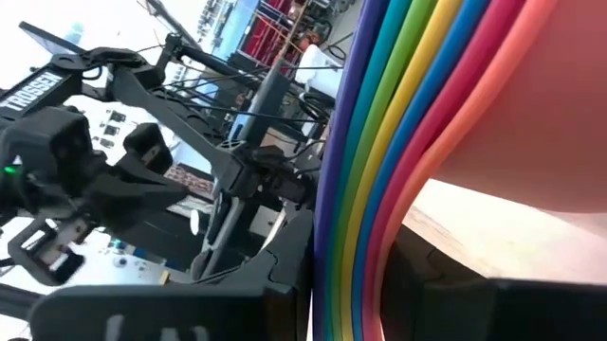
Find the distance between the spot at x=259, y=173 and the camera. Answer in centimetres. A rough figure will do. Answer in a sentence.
The estimated depth of the spot at x=259, y=173 from the camera is 54 centimeters.
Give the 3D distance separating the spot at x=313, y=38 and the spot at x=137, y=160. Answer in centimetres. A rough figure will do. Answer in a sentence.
From the spot at x=313, y=38 to the spot at x=137, y=160 it is 532 centimeters.
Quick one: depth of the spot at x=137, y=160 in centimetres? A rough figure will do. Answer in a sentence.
In this image, the depth of the spot at x=137, y=160 is roughly 32 centimeters.
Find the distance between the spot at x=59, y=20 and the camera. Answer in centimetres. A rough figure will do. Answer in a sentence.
From the viewpoint of this photo, the spot at x=59, y=20 is 303 centimeters away.
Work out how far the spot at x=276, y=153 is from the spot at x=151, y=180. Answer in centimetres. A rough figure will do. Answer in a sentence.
The estimated distance from the spot at x=151, y=180 to the spot at x=276, y=153 is 28 centimeters.
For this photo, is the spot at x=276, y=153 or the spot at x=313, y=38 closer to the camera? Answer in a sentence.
Of the spot at x=313, y=38 and the spot at x=276, y=153, the one nearer the lens is the spot at x=276, y=153.
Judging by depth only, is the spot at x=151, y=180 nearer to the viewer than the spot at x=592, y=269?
No
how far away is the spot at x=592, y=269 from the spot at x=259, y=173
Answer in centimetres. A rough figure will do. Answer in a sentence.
Measured point to point, the spot at x=259, y=173 and the spot at x=592, y=269 are 45 centimeters apart.
